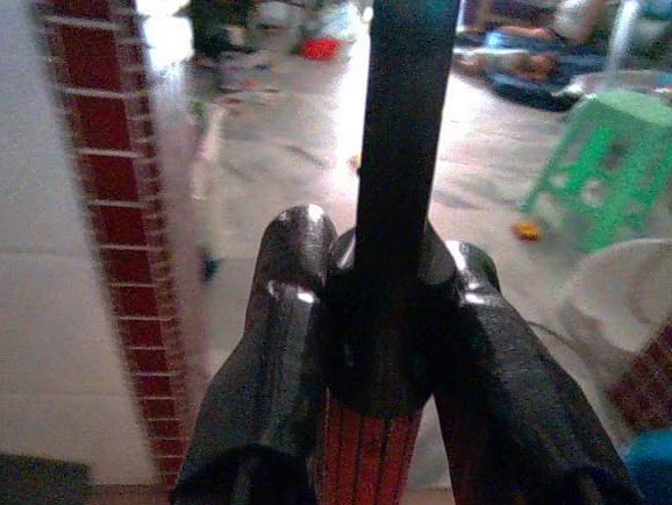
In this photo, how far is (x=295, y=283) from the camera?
7.7 centimetres

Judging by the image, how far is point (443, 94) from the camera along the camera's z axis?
6.3cm

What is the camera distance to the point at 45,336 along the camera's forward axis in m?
0.539

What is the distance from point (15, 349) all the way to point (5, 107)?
312 millimetres

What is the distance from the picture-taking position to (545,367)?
0.063 metres

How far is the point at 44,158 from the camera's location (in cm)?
39.5

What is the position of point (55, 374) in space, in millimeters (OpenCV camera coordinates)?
(-344, 149, 585)

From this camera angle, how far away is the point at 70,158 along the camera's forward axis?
15.60 inches

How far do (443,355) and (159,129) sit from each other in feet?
1.301

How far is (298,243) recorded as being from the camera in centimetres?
8.8

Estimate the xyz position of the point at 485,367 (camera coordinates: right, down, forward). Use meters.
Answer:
(0.020, 0.016, 0.064)

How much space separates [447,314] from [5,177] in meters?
0.449

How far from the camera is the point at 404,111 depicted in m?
0.062

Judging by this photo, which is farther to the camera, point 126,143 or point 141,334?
point 141,334

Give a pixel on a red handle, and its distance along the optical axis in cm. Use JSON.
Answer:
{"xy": [366, 470], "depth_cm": 9.7}

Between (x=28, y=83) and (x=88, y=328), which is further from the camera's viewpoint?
(x=88, y=328)

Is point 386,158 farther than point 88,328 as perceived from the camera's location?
No
